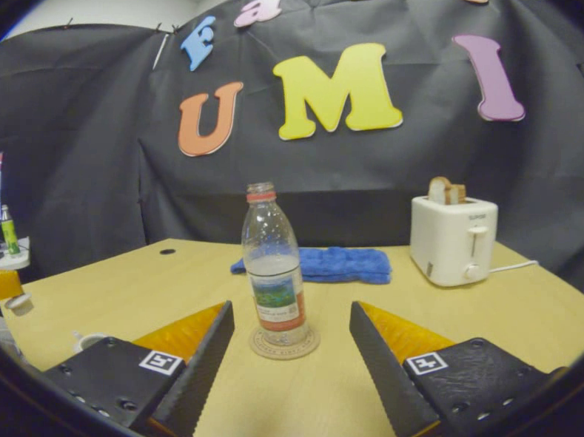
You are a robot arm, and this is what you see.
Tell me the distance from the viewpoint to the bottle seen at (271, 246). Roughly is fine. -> Somewhere near 9 inches.
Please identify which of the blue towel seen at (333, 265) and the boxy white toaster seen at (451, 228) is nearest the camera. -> Should be the boxy white toaster.
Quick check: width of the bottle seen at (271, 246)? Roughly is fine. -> Probably around 2 inches.
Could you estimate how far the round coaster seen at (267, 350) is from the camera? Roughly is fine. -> Depth: 10 inches.
